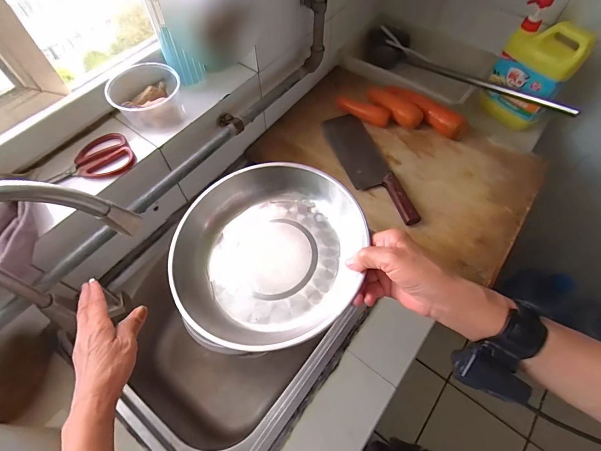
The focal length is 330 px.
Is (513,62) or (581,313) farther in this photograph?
(581,313)

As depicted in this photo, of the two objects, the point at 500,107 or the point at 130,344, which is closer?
the point at 130,344

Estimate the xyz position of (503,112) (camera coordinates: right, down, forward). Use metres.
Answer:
(0.493, -0.273, 0.802)

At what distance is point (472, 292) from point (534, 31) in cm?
66.0

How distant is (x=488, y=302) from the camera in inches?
12.52

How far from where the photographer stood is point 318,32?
673mm

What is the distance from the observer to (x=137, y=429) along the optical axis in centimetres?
49.9

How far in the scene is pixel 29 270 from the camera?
47.4 centimetres

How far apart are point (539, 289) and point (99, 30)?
151.7cm

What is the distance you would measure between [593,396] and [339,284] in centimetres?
25.4

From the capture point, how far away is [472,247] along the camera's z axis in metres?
0.623

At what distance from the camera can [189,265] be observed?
1.387ft

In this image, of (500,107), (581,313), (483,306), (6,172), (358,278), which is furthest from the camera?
(581,313)

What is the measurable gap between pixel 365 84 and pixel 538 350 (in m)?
0.706

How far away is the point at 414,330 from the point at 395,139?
0.432m

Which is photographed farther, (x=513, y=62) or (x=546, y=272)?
(x=546, y=272)

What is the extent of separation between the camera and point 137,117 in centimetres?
55.8

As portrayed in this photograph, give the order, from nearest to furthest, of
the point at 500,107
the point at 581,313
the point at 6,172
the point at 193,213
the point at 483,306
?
the point at 483,306, the point at 193,213, the point at 6,172, the point at 500,107, the point at 581,313

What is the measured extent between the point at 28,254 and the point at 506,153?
0.884m

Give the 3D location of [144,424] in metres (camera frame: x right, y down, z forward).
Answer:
(-0.238, 0.304, 0.506)

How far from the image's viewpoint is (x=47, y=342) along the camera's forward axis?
556mm

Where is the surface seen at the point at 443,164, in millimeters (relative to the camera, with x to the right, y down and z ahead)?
(304, -129, 705)

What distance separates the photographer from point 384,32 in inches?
34.37
